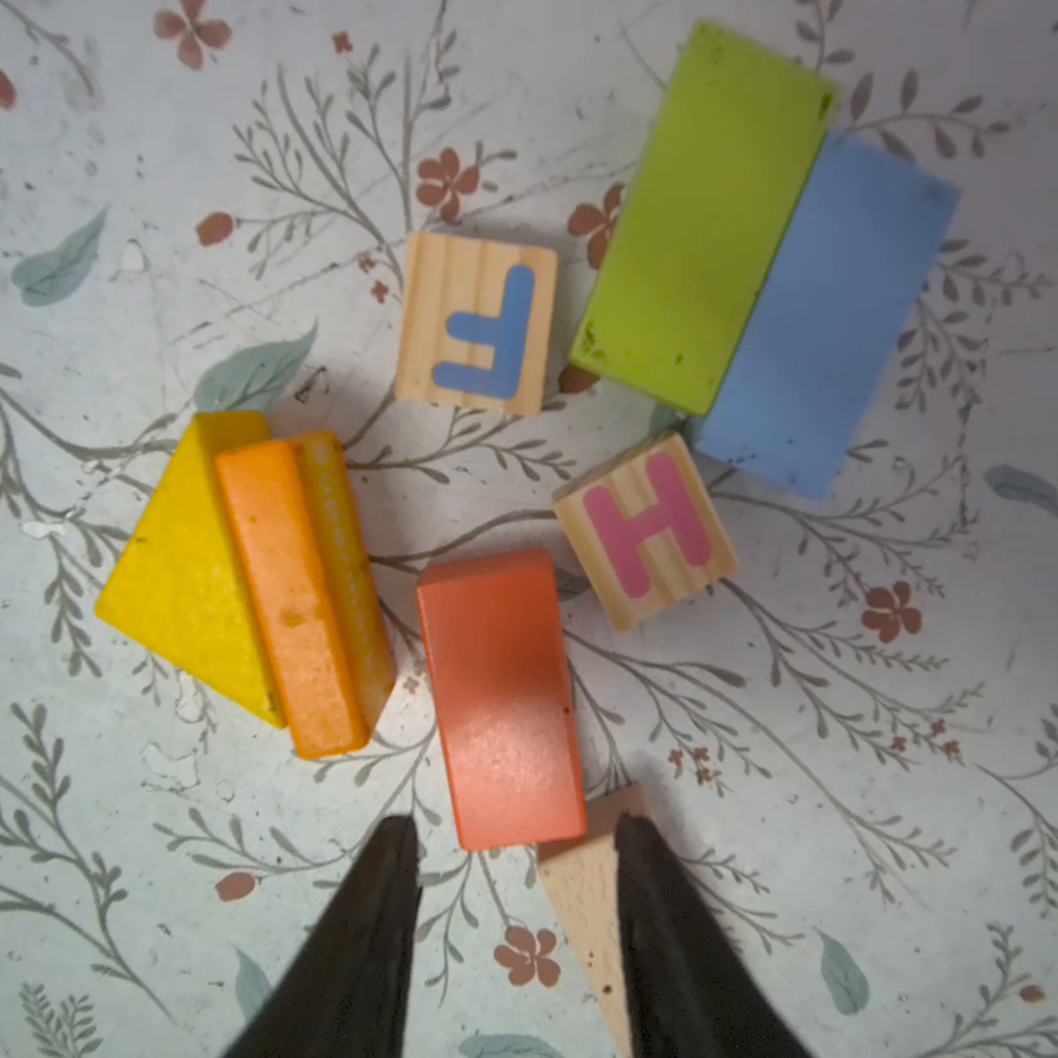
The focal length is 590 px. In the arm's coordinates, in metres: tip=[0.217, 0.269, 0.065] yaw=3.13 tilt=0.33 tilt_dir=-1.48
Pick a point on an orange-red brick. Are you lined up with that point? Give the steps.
Orange-red brick: at (497, 732)
Going straight down, the gripper lands at: (517, 738)
Offset right in the image ≈ -0.004 m
Offset up in the image ≈ 0.001 m
Image right, in the arm's axes = (cos(yaw), sin(yaw)) = (cos(3.13), sin(3.13)) = (-1.000, 0.012)
Image up, in the arm's axes = (-sin(yaw), cos(yaw)) = (-0.012, -1.000)
Move = offset right * image right + offset up * image up = -0.004 * (-1.000, 0.012) + 0.001 * (-0.012, -1.000) = (0.004, -0.001) m
Target = tip + move = (0.217, 0.269) + (0.004, -0.001) = (0.221, 0.268) m
Distance to move = sqrt(0.004^2 + (-0.001)^2) = 0.004 m
Lined up (within 0.02 m)? 0.004 < 0.02, so yes
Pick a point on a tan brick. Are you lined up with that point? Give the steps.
Tan brick: at (583, 902)
Going straight down, the gripper lands at: (517, 738)
Offset right in the image ≈ 0.015 m
Offset up in the image ≈ -0.039 m
Image right, in the arm's axes = (cos(yaw), sin(yaw)) = (cos(3.13), sin(3.13)) = (-1.000, 0.012)
Image up, in the arm's axes = (-sin(yaw), cos(yaw)) = (-0.012, -1.000)
Move = offset right * image right + offset up * image up = 0.015 * (-1.000, 0.012) + (-0.039) * (-0.012, -1.000) = (-0.015, 0.039) m
Target = tip + move = (0.217, 0.269) + (-0.015, 0.039) = (0.202, 0.308) m
Distance to move = sqrt((-0.015)^2 + 0.039^2) = 0.042 m
Lined up (within 0.02 m)? 0.042 >= 0.02, so no
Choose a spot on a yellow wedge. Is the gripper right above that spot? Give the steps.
Yellow wedge: at (181, 586)
Going straight down, the gripper lands at: (517, 738)
Offset right in the image ≈ -0.061 m
Offset up in the image ≈ 0.035 m
Image right, in the arm's axes = (cos(yaw), sin(yaw)) = (cos(3.13), sin(3.13)) = (-1.000, 0.012)
Image up, in the arm's axes = (-sin(yaw), cos(yaw)) = (-0.012, -1.000)
Move = offset right * image right + offset up * image up = -0.061 * (-1.000, 0.012) + 0.035 * (-0.012, -1.000) = (0.061, -0.036) m
Target = tip + move = (0.217, 0.269) + (0.061, -0.036) = (0.278, 0.233) m
Distance to move = sqrt(0.061^2 + (-0.036)^2) = 0.071 m
Lined up (within 0.02 m)? 0.071 >= 0.02, so no
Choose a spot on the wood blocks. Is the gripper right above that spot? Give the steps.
Wood blocks: at (506, 641)
Going straight down, the gripper lands at: (517, 738)
Offset right in the image ≈ -0.002 m
Offset up in the image ≈ 0.021 m
Image right, in the arm's axes = (cos(yaw), sin(yaw)) = (cos(3.13), sin(3.13)) = (-1.000, 0.012)
Image up, in the arm's axes = (-sin(yaw), cos(yaw)) = (-0.012, -1.000)
Move = offset right * image right + offset up * image up = -0.002 * (-1.000, 0.012) + 0.021 * (-0.012, -1.000) = (0.002, -0.021) m
Target = tip + move = (0.217, 0.269) + (0.002, -0.021) = (0.219, 0.248) m
Distance to move = sqrt(0.002^2 + (-0.021)^2) = 0.021 m
Lined up (within 0.02 m)? 0.021 >= 0.02, so no
